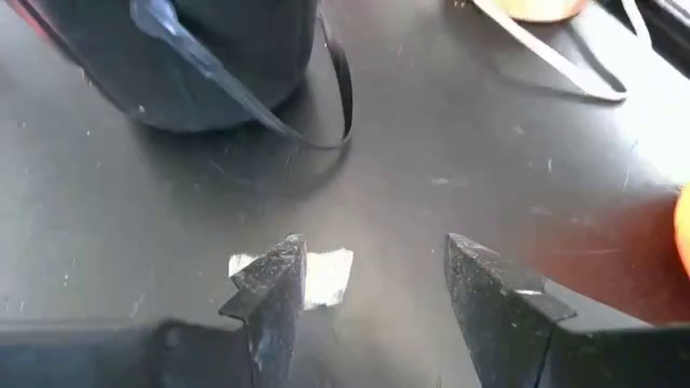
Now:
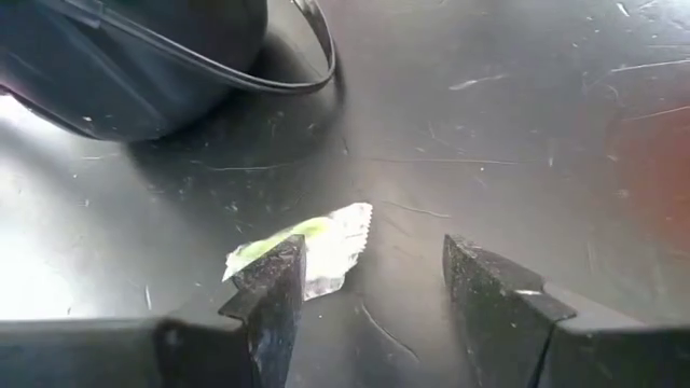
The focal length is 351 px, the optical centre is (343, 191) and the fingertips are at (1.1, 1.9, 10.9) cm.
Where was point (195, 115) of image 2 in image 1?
[227, 129]
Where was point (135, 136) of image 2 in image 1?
[160, 123]
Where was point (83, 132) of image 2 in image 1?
[121, 106]
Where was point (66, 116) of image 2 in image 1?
[115, 93]
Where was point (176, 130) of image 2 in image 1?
[203, 132]
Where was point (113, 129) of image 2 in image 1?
[144, 111]
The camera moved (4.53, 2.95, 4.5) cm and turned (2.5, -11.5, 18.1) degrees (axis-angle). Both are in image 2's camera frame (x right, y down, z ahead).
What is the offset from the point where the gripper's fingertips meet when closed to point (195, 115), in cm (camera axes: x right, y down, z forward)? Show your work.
In image 1: (227, 129)
Lens distortion: small
Corrected for the turn = (227, 129) rotated by (-2.5, 11.5, -18.1) degrees = (290, 173)
Parallax in x = 290 − 195 = 95 px
Pixels from centre = 290 − 343 = -53 px
Depth = (focal length × move right − pixels from centre × move ahead) / parallax = (351 × 4.53 − (-53) × 4.5) / 95 = (1590.03 − (-238.5)) / 95 = 1828.53 / 95 = 19.2 cm
Right of the camera = (x − centre x) × depth / focal length = (195 − 343) × 19.2 / 351 = -8.1 cm
Down from the camera = (y − centre y) × depth / focal length = (115 − 191) × 19.2 / 351 = -4.2 cm
From the fingertips = (right, down, depth) − fingertips = (-8.1, -4.2, 19.2) − (1.1, 1.9, 10.9) = (-9.2, -6.1, 8.3) cm
Between the fingers? no
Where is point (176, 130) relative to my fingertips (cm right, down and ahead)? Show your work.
In image 1: (203, 132)
Lens distortion: small
Corrected for the turn = (203, 132) rotated by (-2.5, 11.5, -18.1) degrees = (271, 183)
Parallax in x = 271 − 176 = 95 px
Pixels from centre = 271 − 343 = -72 px
Depth = (focal length × move right − pixels from centre × move ahead) / parallax = (351 × 4.53 − (-72) × 4.5) / 95 = (1590.03 − (-324)) / 95 = 1914.03 / 95 = 20.1 cm
Right of the camera = (x − centre x) × depth / focal length = (176 − 343) × 20.1 / 351 = -9.6 cm
Down from the camera = (y − centre y) × depth / focal length = (130 − 191) × 20.1 / 351 = -3.5 cm
From the fingertips = (right, down, depth) − fingertips = (-9.6, -3.5, 20.1) − (1.1, 1.9, 10.9) = (-10.7, -5.4, 9.2) cm
Between the fingers? no
